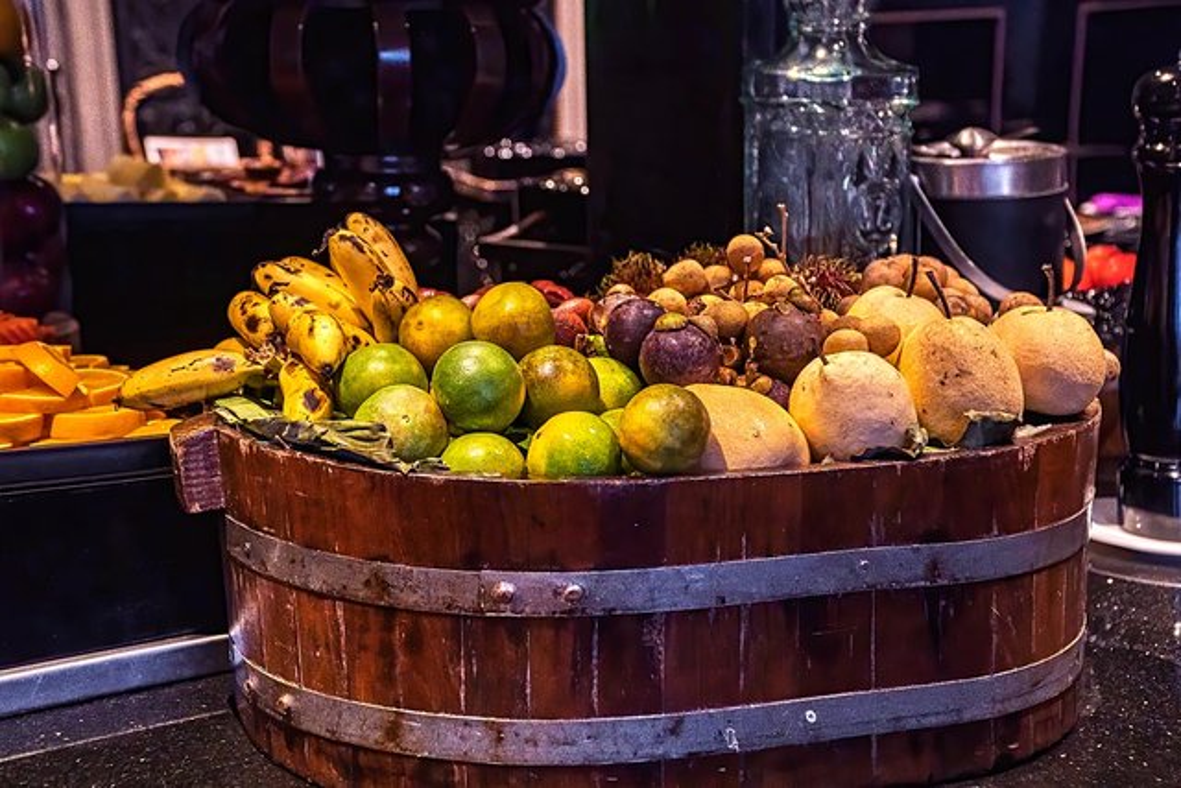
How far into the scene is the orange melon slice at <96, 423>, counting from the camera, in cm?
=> 155.5 cm.
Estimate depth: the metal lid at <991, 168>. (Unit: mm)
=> 2188 mm.
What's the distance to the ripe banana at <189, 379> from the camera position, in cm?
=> 152.0 cm.
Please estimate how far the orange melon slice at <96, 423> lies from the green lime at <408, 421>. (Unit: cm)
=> 30.6 cm.
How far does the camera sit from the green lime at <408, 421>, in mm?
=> 1387 mm.
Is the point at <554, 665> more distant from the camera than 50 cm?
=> Yes.
